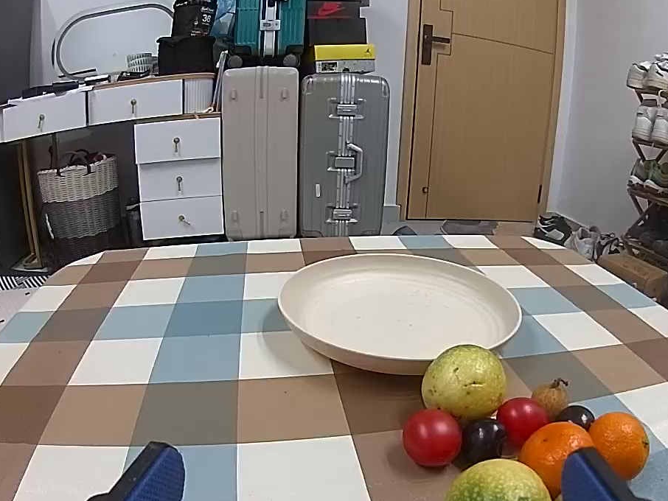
Prompt: Any idea how far the plate near x=369, y=311 is from the red fruit near x=430, y=438?
Response: approximately 185 millimeters

Prompt: To pick up the red fruit near x=430, y=438, how wide is it across?
Response: approximately 31 millimeters

Prompt: Depth reading at the red fruit near x=430, y=438?
Response: approximately 226 millimeters

